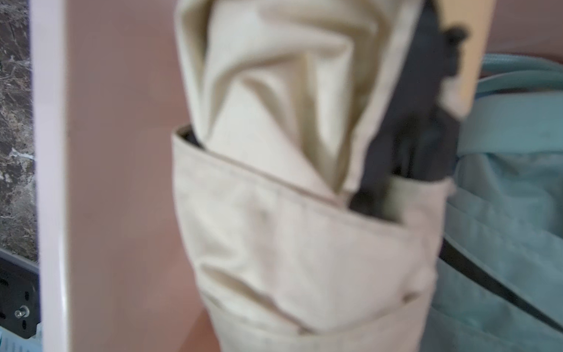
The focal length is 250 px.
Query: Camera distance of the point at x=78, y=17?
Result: 74 millimeters.
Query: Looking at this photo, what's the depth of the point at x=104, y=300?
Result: 94 millimeters.
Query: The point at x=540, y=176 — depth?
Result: 84 millimeters.
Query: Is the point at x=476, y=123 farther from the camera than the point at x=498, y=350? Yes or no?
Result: Yes.
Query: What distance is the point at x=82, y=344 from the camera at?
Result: 90 millimeters.
